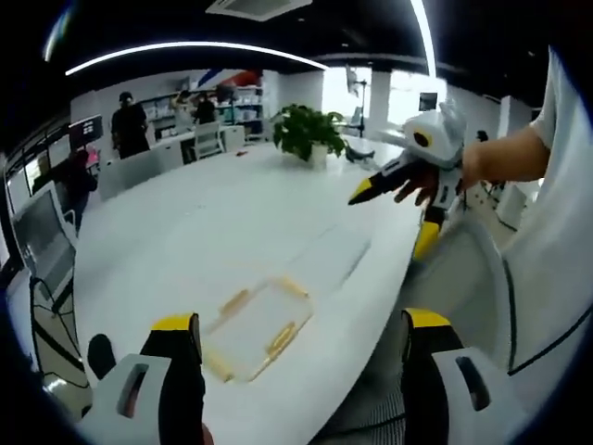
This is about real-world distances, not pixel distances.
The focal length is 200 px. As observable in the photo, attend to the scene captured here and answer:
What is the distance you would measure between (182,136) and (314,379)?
326.7 centimetres

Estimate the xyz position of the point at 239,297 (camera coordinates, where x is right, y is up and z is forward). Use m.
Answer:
(-0.101, -0.120, 0.294)

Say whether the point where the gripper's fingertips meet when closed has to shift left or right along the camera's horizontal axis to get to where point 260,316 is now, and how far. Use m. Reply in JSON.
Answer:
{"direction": "left", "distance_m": 0.064}

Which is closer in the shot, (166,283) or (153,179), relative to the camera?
(166,283)

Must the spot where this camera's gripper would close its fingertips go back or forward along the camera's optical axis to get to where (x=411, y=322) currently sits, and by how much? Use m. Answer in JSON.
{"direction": "back", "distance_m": 0.039}

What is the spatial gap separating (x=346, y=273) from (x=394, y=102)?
523.6 centimetres

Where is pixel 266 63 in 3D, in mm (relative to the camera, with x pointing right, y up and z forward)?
(-998, 4532, 4155)

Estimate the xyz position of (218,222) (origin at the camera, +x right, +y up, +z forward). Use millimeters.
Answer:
(-233, 4, 517)

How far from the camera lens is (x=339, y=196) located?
67.3 cm

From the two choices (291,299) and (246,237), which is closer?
(291,299)

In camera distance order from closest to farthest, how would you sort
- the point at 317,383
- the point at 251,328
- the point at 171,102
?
the point at 317,383 → the point at 251,328 → the point at 171,102

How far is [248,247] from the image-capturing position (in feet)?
1.43

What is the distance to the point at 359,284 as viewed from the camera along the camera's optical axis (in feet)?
1.16

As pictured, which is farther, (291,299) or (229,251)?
(229,251)

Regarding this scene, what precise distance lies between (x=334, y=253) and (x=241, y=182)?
1.705 feet

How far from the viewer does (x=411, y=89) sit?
347.1 centimetres

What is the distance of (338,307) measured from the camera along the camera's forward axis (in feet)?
1.02

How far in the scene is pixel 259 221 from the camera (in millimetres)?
526

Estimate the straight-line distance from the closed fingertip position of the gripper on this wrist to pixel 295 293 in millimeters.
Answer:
223

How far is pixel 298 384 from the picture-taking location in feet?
0.65

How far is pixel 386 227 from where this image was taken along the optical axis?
1.689 ft

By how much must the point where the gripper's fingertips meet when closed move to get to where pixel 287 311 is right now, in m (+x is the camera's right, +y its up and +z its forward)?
(-0.020, -0.094, 0.179)

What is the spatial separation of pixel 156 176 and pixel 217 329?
1.06 m

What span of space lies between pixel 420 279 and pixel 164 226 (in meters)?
0.68

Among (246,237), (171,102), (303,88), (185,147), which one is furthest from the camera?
(303,88)

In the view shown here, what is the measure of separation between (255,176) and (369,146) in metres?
1.13

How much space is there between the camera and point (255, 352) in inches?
9.30
